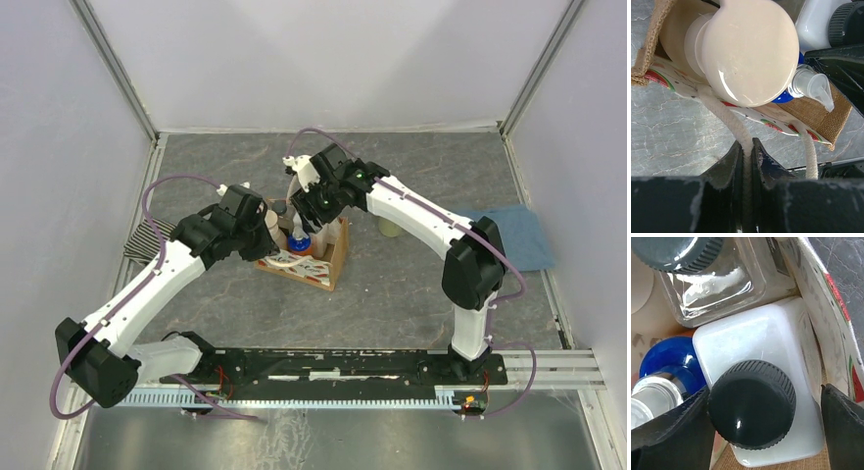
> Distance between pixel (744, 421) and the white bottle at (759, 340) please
0.035 m.
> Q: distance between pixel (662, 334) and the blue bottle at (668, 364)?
0.026 m.
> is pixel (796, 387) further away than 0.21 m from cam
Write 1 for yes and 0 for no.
0
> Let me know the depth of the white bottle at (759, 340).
0.117 m.
